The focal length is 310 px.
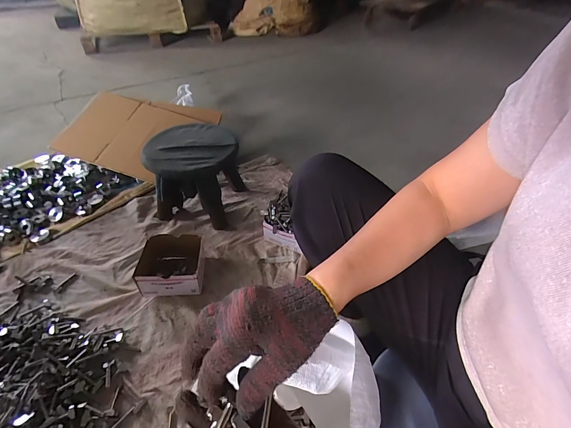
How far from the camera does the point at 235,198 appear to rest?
40.82 inches

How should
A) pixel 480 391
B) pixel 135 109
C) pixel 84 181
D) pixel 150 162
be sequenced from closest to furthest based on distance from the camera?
pixel 480 391, pixel 150 162, pixel 84 181, pixel 135 109

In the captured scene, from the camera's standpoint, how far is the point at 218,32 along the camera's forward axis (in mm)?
2488

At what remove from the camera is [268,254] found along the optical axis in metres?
0.86

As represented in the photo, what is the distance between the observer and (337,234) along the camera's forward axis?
457 mm

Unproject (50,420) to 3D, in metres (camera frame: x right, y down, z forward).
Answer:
(-0.428, 0.377, 0.557)

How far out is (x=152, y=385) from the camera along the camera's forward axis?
0.63 metres

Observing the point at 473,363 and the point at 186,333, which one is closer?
the point at 473,363

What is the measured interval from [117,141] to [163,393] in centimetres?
112.9

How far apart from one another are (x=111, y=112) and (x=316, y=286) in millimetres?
1300

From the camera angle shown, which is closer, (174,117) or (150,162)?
(150,162)

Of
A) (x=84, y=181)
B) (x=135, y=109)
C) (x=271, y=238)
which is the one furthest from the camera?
(x=135, y=109)

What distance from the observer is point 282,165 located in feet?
3.85

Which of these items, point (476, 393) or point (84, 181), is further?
point (84, 181)

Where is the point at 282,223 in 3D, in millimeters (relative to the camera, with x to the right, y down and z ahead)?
(-7, 26, 832)

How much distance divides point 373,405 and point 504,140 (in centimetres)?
36.1

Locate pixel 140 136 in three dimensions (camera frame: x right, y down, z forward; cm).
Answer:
(-64.7, -34.6, 136.1)

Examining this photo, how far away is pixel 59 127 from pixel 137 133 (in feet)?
1.43

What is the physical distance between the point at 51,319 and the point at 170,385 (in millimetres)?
339

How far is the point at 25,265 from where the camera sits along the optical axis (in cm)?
84.6

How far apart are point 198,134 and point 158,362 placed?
0.62m

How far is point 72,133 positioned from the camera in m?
1.29

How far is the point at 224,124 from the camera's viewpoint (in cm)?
138.0
